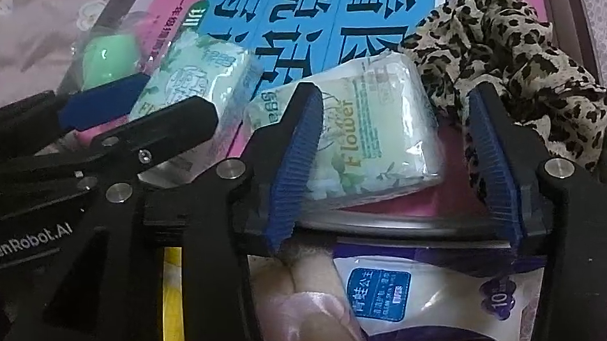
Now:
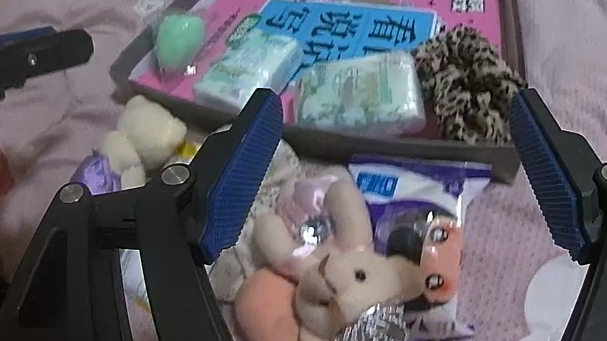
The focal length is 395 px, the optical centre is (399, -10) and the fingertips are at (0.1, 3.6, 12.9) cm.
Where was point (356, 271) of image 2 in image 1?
out of view
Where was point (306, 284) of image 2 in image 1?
out of view
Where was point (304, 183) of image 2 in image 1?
[273, 309]
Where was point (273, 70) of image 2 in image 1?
[224, 95]
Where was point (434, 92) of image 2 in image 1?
[456, 114]
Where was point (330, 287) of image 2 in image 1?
out of view
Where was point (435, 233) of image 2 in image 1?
out of view
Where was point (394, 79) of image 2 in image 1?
[379, 112]
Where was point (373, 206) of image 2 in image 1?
[375, 340]
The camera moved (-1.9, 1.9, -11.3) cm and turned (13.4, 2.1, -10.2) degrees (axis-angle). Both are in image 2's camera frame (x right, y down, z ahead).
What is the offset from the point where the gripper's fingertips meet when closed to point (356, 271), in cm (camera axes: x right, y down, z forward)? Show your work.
Match in image 1: out of view, so can't triangulate
Depth by eye ≈ 12.9 cm
Right of the camera ≈ -1.7 cm
Down from the camera ≈ 11.3 cm
From the fingertips = (right, down, depth) − fingertips = (-1.7, 11.3, 12.9) − (0.1, 3.6, 12.9) = (-1.8, 7.7, 0.0) cm
If I closed now, would that point be between the fingertips? no
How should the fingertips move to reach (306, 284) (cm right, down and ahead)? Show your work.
Match in image 1: out of view, so can't triangulate
Depth by eye ≈ 12.3 cm
Right of the camera ≈ -3.7 cm
Down from the camera ≈ 11.8 cm
From the fingertips = (right, down, depth) − fingertips = (-3.7, 11.8, 12.3) − (0.1, 3.6, 12.9) = (-3.8, 8.2, -0.6) cm
If I closed now, would that point be between the fingertips? no
